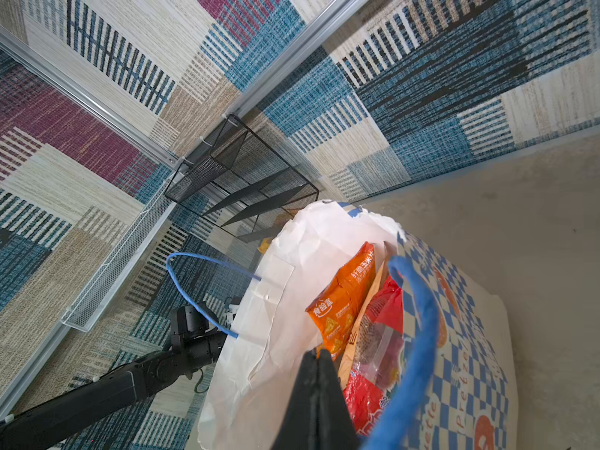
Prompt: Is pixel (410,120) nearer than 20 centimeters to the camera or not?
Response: no

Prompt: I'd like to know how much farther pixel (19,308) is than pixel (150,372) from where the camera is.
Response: 15.8 centimeters

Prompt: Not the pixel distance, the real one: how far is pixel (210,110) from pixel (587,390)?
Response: 81.0 centimeters

